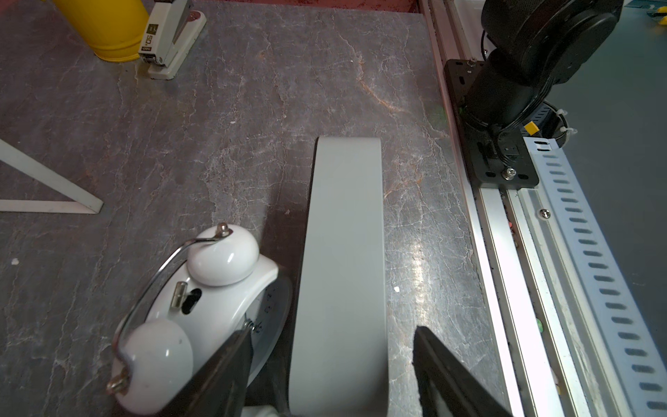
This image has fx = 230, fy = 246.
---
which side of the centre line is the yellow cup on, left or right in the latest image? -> Left
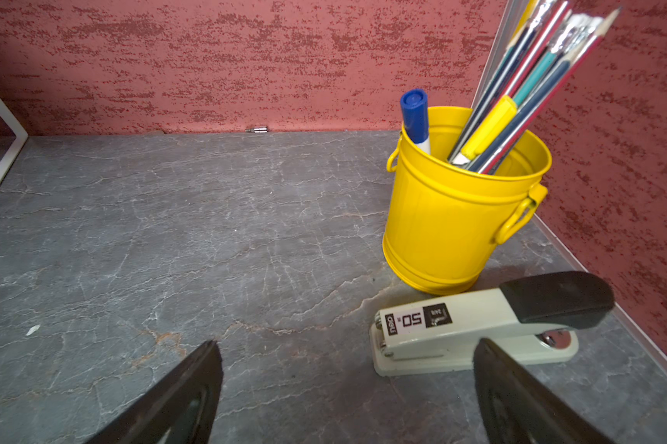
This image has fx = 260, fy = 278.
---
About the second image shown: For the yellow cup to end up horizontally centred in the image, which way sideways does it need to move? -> Left
